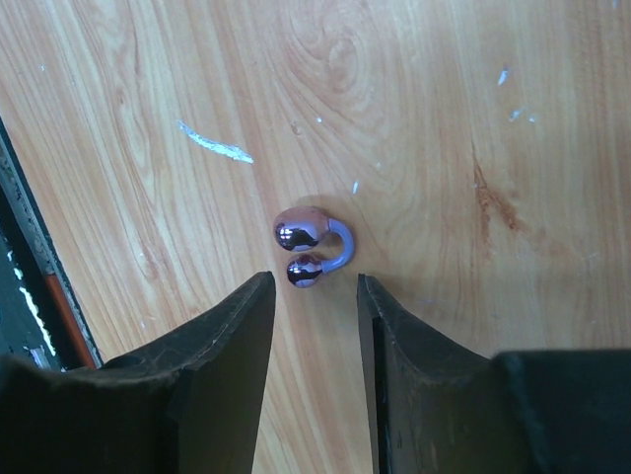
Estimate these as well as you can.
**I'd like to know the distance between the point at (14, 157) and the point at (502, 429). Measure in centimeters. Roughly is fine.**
25

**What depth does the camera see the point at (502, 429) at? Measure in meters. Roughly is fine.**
0.03

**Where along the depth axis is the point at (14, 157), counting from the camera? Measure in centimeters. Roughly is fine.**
21

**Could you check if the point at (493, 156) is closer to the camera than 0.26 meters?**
Yes

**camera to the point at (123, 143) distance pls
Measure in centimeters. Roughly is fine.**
17

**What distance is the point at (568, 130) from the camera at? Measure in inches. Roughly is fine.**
4

